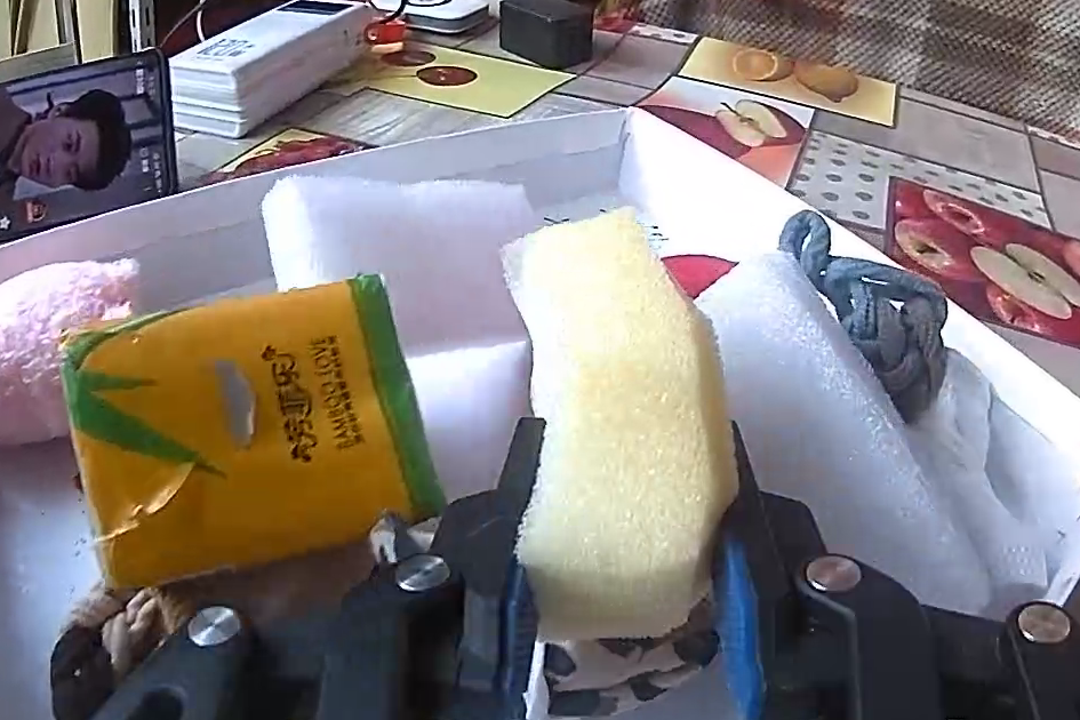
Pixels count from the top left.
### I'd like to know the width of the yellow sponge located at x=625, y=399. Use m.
0.024 m

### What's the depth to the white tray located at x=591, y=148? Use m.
0.312 m

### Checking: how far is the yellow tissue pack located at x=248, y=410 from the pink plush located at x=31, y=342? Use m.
0.096 m

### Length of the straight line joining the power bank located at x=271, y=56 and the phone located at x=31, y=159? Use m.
0.159 m

